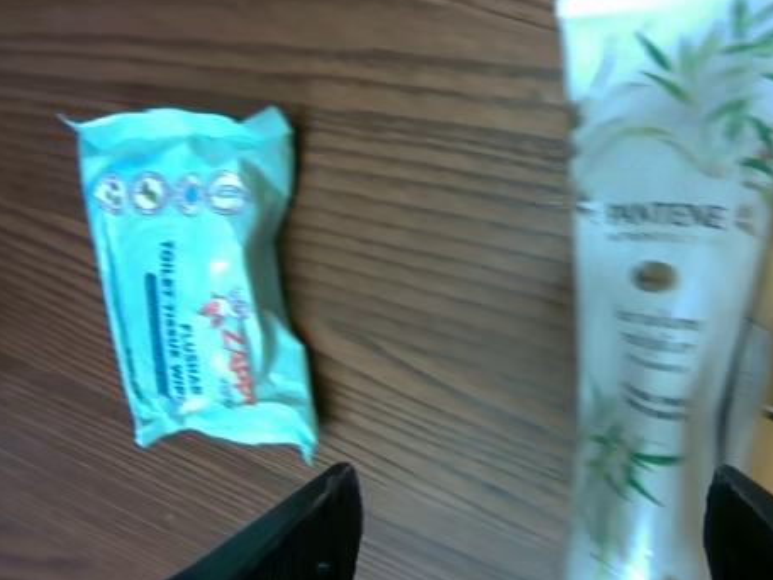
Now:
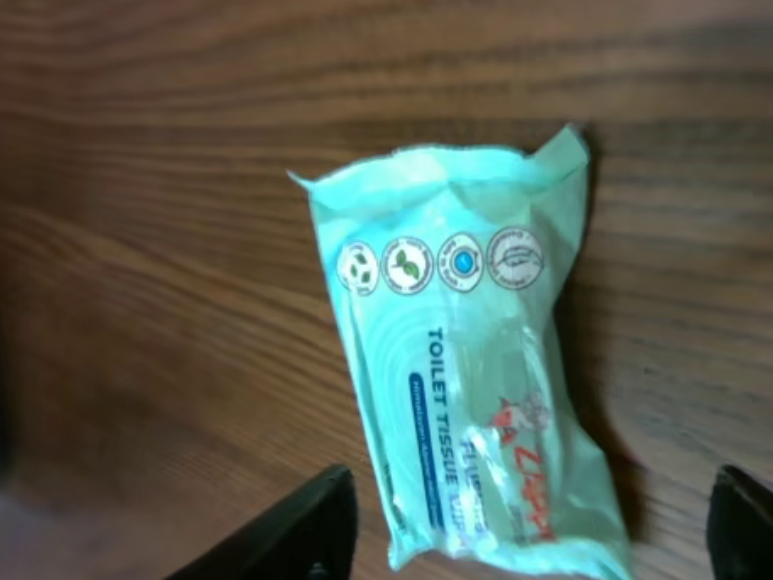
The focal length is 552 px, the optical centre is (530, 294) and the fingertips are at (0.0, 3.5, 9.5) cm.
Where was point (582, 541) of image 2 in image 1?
[276, 406]
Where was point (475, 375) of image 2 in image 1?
[195, 276]
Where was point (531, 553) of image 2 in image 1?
[236, 413]
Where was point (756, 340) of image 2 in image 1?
[407, 267]
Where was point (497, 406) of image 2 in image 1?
[208, 298]
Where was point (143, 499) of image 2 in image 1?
out of view
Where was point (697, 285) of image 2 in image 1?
[369, 227]
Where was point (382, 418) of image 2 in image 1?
[127, 311]
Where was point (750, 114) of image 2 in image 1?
[401, 114]
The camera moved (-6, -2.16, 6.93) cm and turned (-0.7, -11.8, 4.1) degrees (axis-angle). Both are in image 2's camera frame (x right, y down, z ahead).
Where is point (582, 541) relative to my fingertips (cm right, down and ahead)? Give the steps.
Same point in image 1: (276, 406)
Lens distortion: small
Corrected for the turn = (276, 406) rotated by (0.7, 11.8, -4.1) degrees = (411, 405)
Disparity in x = 411 - 582 = -171 px
Pixels from centre = 411 - 530 = -119 px
Depth = (focal length * move right - pixels from centre * move ahead) / disparity = (552 * (-6) - (-119) * 6.93) / (-171) = (-3312 - (-824.67)) / (-171) = -2487.33 / (-171) = 14.5 cm
Right of the camera = (x - centre x) * depth / focal length = (582 - 530) * 14.5 / 552 = 1.4 cm
Down from the camera = (y - centre y) * depth / focal length = (541 - 294) * 14.5 / 552 = 6.5 cm
Offset = (right, down, depth) - fingertips = (1.4, 6.5, 14.5) - (0.0, 3.5, 9.5) = (1.4, 3.0, 5.0) cm
Would closing now pinch that exact spot? no
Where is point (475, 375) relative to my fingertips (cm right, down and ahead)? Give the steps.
Same point in image 1: (195, 276)
Lens distortion: small
Corrected for the turn = (195, 276) rotated by (0.7, 11.8, -4.1) degrees = (334, 289)
Disparity in x = 334 - 475 = -141 px
Pixels from centre = 334 - 530 = -196 px
Depth = (focal length * move right - pixels from centre * move ahead) / disparity = (552 * (-6) - (-196) * 6.93) / (-141) = (-3312 - (-1358.28)) / (-141) = -1953.72 / (-141) = 13.9 cm
Right of the camera = (x - centre x) * depth / focal length = (475 - 530) * 13.9 / 552 = -1.4 cm
Down from the camera = (y - centre y) * depth / focal length = (375 - 294) * 13.9 / 552 = 2.0 cm
Offset = (right, down, depth) - fingertips = (-1.4, 2.0, 13.9) - (0.0, 3.5, 9.5) = (-1.4, -1.5, 4.4) cm
Would closing now pinch that exact spot? no
